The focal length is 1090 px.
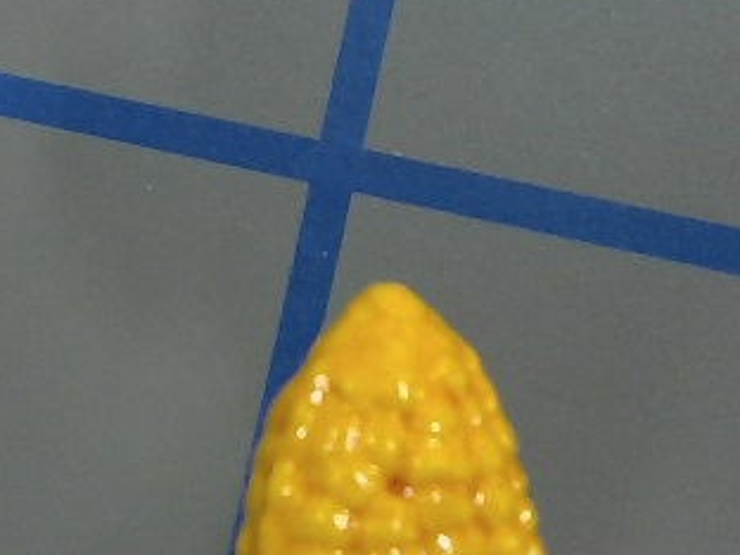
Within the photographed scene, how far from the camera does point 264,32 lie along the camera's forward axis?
0.247m

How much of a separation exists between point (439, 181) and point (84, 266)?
8.5cm

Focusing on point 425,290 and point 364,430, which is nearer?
point 364,430

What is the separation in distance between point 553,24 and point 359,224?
0.204 feet

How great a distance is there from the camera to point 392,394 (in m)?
0.144

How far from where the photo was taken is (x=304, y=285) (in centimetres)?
25.1

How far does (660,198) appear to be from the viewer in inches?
9.69

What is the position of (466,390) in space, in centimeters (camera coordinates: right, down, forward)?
(1.3, 1.5, 14.9)

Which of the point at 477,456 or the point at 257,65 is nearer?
the point at 477,456

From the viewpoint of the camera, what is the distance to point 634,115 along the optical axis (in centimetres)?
24.5

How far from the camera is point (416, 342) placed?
0.151m

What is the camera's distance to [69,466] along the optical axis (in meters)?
0.256

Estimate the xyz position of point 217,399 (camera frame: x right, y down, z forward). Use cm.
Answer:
(-3.5, 2.8, 25.3)

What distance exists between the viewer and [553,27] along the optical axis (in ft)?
0.802

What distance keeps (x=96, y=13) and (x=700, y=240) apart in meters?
0.147

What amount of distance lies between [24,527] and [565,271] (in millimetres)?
139

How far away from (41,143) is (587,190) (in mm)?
126

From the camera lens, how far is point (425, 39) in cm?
24.6

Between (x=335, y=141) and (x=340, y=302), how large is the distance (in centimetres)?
3.7

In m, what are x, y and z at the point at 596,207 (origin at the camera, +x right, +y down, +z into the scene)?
(0.050, -0.016, 0.247)
